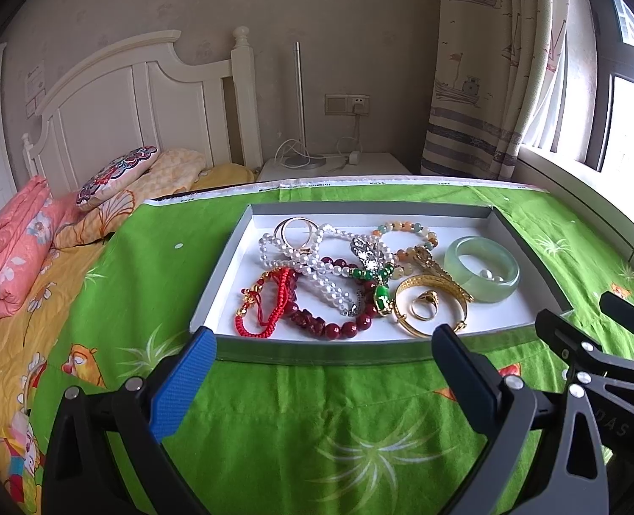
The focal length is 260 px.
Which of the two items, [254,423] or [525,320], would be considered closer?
[254,423]

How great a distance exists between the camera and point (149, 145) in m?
0.87

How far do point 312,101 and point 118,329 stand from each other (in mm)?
963

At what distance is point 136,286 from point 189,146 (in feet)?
2.94

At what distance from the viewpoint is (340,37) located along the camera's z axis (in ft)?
2.31

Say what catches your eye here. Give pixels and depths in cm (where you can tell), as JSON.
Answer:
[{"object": "pale green jade bangle", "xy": [483, 268]}, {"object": "shallow grey box", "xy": [325, 351], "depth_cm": 14.4}, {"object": "green cartoon-print cloth", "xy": [325, 442], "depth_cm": 11.8}, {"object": "gold bangle", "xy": [431, 302]}, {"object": "lamp", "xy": [297, 158], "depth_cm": 90.1}, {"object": "red cord bracelet", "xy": [262, 307]}]

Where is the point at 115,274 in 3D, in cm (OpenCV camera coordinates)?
(-23.2, 2.0, 23.5)

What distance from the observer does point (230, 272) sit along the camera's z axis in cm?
21.6

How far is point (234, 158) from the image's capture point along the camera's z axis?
0.96 m

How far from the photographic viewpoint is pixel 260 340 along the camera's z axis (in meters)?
0.14

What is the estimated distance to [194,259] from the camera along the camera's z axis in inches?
9.96

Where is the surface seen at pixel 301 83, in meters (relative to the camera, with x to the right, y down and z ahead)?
(-0.059, -0.597, 0.755)

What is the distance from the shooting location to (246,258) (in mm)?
244

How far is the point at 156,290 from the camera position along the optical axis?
0.21 m

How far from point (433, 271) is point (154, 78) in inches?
44.93

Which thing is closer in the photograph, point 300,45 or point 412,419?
point 412,419

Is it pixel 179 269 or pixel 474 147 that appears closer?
pixel 179 269

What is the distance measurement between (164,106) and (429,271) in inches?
43.00
